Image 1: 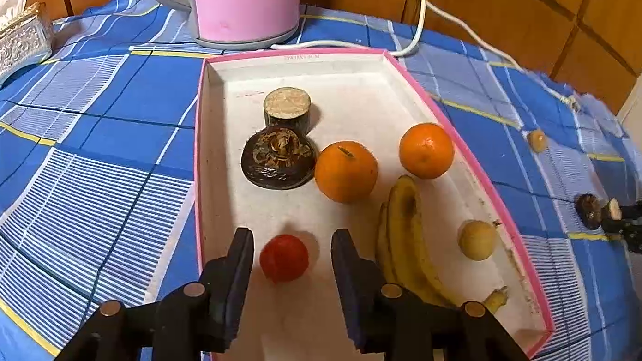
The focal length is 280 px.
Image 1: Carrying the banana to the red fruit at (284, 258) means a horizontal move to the left in the frame.
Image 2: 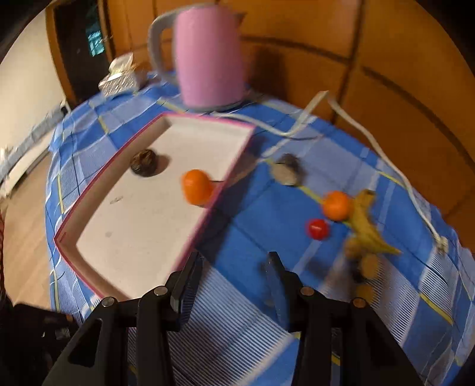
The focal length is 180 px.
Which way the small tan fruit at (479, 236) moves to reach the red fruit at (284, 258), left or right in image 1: left.
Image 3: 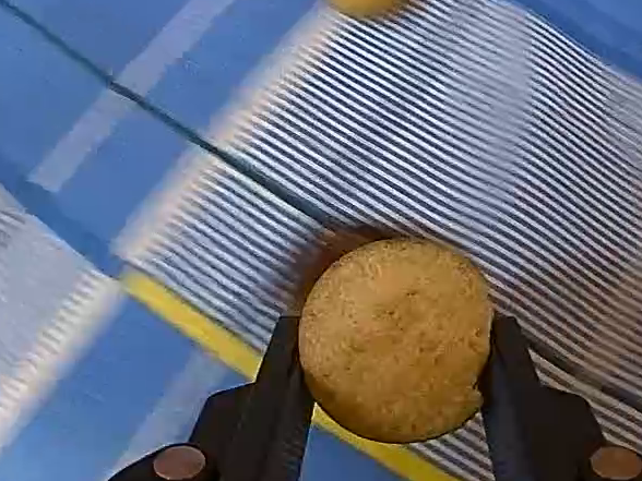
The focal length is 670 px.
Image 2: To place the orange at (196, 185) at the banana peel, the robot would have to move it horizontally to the right in the image.
